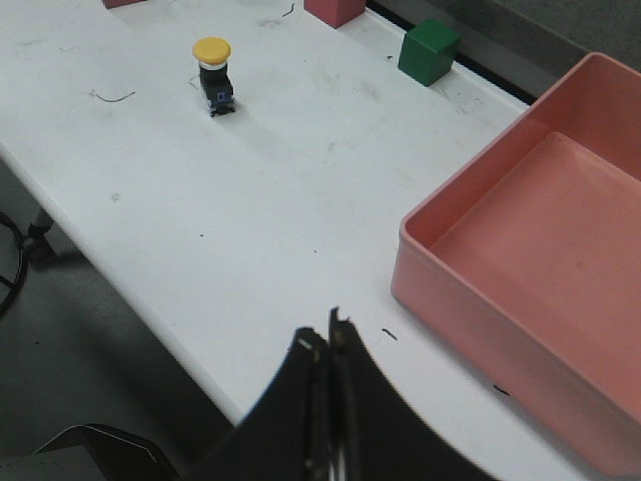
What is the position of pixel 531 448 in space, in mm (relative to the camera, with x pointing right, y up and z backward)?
(163, -168, -381)

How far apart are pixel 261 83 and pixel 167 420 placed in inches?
30.29

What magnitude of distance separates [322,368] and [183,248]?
1.264ft

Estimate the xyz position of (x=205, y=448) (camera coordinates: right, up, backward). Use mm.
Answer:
(-228, -448, -1014)

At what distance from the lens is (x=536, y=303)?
1.458ft

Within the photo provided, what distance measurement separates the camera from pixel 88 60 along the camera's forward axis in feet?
1.916

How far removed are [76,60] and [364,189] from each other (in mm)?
373

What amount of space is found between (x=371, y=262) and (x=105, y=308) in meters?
0.908

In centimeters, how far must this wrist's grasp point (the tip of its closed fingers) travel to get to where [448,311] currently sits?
28.3

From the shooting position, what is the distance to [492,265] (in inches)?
18.20

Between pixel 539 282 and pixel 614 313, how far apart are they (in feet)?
0.223

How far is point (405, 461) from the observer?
0.208 feet

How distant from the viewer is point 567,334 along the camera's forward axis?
1.412 feet

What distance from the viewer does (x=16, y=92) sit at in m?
0.547

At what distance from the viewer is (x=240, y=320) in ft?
1.385

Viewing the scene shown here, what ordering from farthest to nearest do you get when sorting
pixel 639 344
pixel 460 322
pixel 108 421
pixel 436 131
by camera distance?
pixel 108 421
pixel 436 131
pixel 639 344
pixel 460 322

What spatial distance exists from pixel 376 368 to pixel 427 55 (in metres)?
0.542

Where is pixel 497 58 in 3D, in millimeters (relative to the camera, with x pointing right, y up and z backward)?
(214, 202, -592)

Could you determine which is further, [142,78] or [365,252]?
[142,78]

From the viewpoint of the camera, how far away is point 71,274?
3.973 ft

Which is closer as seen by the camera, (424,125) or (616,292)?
(616,292)

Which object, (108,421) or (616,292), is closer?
(616,292)

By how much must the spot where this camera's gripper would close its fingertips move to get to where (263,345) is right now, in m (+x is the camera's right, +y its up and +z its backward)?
(-0.048, -0.065, -0.295)

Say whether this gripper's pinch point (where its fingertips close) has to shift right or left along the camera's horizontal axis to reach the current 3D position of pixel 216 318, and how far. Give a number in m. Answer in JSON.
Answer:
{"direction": "left", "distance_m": 0.089}

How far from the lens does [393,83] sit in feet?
1.974

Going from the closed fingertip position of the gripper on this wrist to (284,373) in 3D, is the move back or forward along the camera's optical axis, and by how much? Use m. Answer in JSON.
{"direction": "back", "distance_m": 0.027}

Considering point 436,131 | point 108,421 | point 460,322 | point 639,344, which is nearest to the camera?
point 460,322
